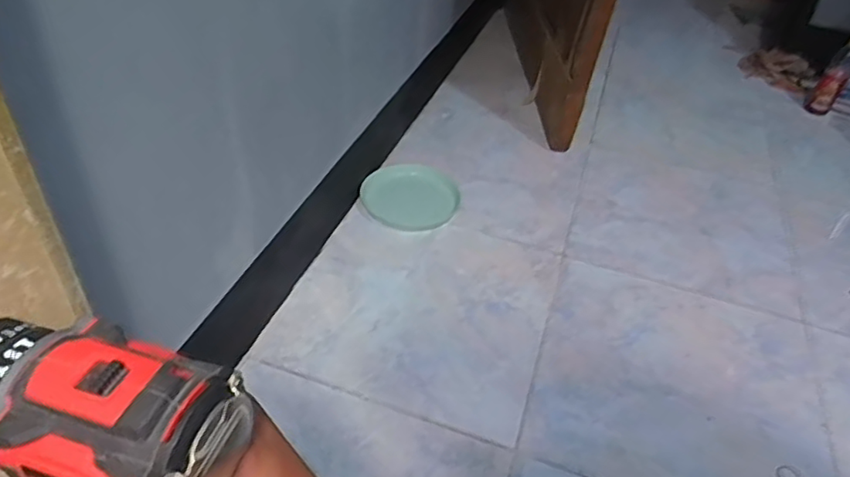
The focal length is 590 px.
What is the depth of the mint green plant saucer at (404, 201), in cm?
112.3
